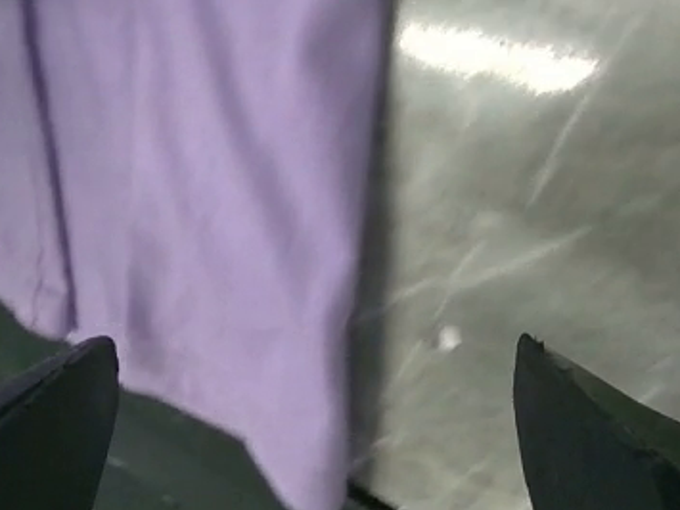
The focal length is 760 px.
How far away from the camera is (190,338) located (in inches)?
10.41

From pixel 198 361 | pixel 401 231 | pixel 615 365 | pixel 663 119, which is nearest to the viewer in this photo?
pixel 663 119

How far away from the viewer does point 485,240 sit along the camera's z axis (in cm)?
18.9

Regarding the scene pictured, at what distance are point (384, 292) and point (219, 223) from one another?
53 mm

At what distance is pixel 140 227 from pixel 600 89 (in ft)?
0.520

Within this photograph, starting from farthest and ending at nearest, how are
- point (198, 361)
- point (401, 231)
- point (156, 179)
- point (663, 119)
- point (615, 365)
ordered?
point (198, 361) > point (156, 179) > point (401, 231) > point (615, 365) > point (663, 119)

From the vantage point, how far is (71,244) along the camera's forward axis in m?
0.316

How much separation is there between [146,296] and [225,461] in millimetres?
78

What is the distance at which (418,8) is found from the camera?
0.578 feet

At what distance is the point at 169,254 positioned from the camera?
0.818 ft

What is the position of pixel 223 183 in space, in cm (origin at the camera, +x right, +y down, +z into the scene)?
(-3.4, -2.1, 21.7)

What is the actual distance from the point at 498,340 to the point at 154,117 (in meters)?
0.123

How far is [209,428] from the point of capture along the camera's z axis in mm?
298

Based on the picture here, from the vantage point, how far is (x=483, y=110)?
0.176 metres

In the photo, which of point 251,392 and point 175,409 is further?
point 175,409

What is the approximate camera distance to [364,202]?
8.19 inches

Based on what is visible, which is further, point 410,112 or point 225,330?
point 225,330

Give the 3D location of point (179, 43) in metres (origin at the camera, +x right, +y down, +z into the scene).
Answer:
(-0.045, -0.060, 0.213)

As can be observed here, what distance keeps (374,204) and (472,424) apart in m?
0.069

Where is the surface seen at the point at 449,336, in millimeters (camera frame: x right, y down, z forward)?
(30, 22, 207)

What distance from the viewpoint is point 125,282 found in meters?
0.269

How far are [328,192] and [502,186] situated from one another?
45 millimetres

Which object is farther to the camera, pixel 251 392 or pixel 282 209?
pixel 251 392
